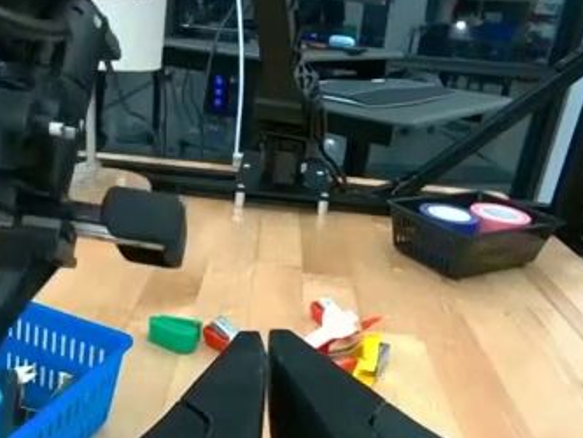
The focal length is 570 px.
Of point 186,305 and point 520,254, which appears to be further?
point 520,254

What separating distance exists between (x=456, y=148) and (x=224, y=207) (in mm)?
312

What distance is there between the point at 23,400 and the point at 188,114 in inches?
130.22

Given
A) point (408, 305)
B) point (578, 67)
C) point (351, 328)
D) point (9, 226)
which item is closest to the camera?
point (9, 226)

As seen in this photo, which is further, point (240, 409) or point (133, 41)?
point (133, 41)

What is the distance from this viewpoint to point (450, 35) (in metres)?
3.717

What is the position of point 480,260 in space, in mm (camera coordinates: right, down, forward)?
(192, 44, 617)

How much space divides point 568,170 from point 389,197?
0.717ft

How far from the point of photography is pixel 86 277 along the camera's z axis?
50.0cm

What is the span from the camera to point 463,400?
41.1 centimetres

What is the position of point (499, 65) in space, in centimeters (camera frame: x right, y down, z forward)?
(126.5, -94.1, 379.3)

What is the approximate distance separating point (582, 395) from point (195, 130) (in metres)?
3.261

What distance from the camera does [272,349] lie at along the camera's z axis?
94 millimetres

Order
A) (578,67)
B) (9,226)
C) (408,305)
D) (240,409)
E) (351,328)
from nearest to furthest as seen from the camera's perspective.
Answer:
(240,409), (9,226), (351,328), (408,305), (578,67)

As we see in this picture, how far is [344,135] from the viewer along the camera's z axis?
4.268 ft

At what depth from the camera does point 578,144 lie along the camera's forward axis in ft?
2.513

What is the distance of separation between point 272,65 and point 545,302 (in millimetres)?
378

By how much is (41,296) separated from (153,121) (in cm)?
318.7

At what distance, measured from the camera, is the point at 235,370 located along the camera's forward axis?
0.083 meters

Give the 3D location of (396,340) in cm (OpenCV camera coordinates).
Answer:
(8.4, 10.0, 47.5)

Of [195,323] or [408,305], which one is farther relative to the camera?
[408,305]

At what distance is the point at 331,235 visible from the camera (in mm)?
691

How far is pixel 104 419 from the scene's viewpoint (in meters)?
0.320
